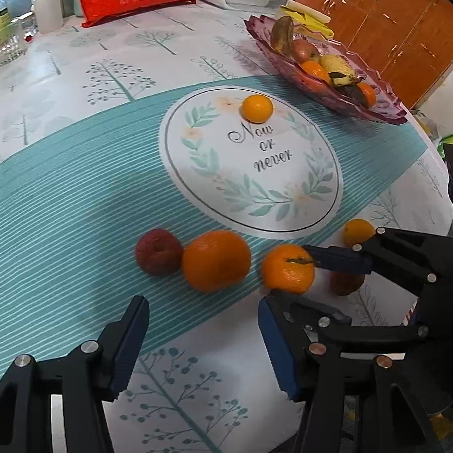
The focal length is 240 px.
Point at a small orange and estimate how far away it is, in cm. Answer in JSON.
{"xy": [217, 259], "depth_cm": 13.9}
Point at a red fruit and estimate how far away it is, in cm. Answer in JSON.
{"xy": [157, 250], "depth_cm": 15.1}
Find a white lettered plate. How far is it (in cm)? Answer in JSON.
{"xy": [270, 180], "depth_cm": 21.4}
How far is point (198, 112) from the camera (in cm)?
23.1
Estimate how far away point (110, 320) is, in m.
0.156
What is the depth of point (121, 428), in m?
0.129
